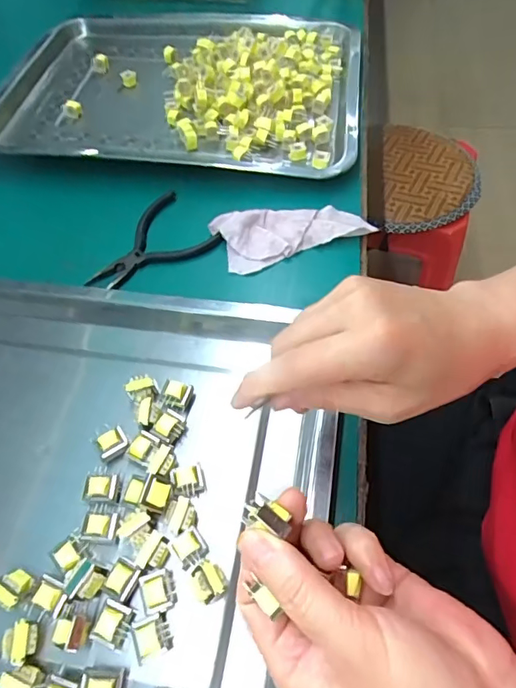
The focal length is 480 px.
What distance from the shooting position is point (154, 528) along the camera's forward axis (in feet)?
0.95

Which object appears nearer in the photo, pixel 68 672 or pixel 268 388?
pixel 268 388

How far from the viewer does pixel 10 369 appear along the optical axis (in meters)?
0.37

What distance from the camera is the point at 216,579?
10.93 inches

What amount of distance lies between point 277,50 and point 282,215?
0.23 m

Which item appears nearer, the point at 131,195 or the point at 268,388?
the point at 268,388

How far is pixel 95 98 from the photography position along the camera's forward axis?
539mm

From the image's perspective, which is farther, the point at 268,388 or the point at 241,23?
the point at 241,23

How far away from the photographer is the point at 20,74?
21.60 inches

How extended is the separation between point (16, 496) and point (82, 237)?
0.846 ft

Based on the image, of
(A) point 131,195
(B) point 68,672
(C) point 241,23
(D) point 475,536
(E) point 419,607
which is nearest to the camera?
(E) point 419,607

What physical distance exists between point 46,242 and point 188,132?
0.589 ft

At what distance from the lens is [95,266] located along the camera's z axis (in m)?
0.48

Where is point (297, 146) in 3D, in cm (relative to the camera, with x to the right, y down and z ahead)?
(4.0, -19.8, 46.8)

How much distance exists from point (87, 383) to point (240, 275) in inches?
5.89

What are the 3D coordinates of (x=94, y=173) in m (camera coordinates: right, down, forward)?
(-0.159, -0.166, 0.462)

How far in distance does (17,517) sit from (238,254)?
9.96 inches

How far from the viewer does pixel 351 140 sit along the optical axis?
17.79 inches

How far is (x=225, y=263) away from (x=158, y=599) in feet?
0.83

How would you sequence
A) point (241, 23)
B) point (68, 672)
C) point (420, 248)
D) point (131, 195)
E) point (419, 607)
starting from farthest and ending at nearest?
point (420, 248)
point (241, 23)
point (131, 195)
point (68, 672)
point (419, 607)

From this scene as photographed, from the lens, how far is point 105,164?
457 millimetres

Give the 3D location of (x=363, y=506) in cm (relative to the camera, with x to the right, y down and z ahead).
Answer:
(6.9, 10.5, 31.1)

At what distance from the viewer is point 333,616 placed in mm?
187
